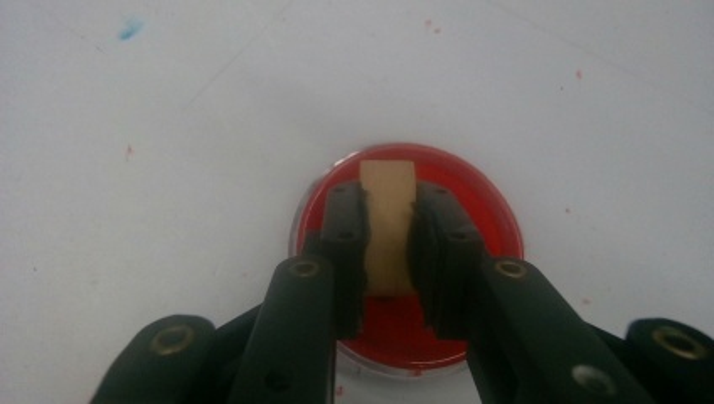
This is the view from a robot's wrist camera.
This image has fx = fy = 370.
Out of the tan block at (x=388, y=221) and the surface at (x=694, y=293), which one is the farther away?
the surface at (x=694, y=293)
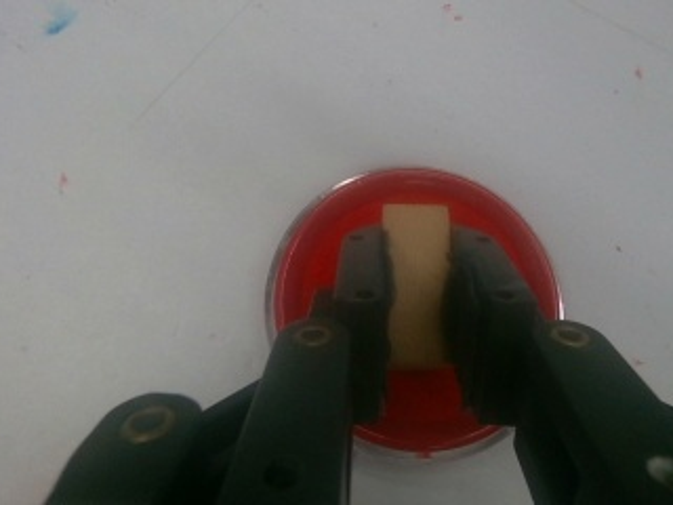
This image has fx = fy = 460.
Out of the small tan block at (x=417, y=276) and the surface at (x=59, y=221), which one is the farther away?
the surface at (x=59, y=221)
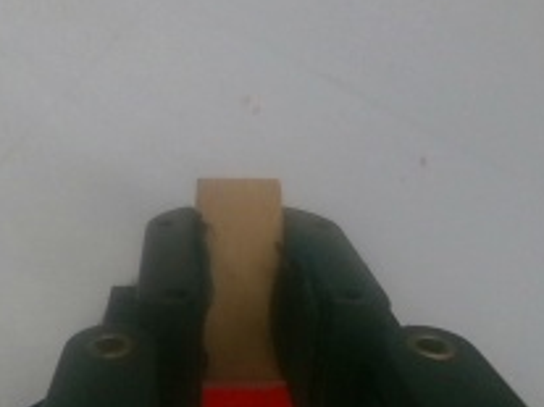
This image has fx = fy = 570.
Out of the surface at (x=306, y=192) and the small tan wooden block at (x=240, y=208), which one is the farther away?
the surface at (x=306, y=192)
